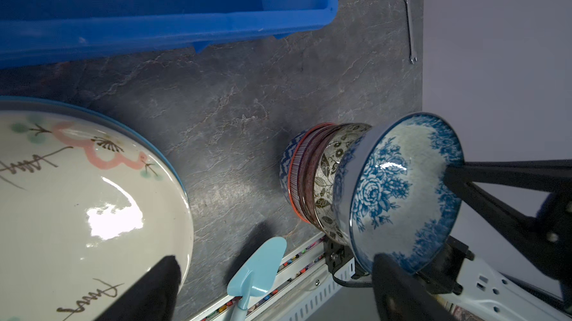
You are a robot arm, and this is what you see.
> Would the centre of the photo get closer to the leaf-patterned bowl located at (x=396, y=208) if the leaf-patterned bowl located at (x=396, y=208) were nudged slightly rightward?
No
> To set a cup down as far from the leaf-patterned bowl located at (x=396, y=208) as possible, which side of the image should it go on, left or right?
Left
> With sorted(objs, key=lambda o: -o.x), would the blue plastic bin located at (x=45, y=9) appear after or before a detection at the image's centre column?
After
